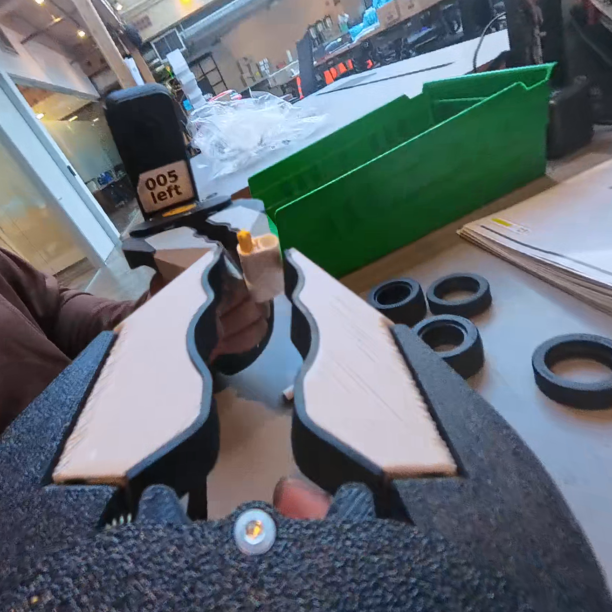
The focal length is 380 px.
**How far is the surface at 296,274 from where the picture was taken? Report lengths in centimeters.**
approx. 12.3 centimeters

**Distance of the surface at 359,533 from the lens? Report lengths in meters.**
approx. 0.054 meters

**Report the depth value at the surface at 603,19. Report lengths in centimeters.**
approx. 39.6 centimeters

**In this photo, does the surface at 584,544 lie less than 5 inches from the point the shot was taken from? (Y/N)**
Y

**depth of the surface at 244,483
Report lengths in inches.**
approx. 9.8 inches

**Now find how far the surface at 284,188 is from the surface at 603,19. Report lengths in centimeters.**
approx. 36.6 centimeters

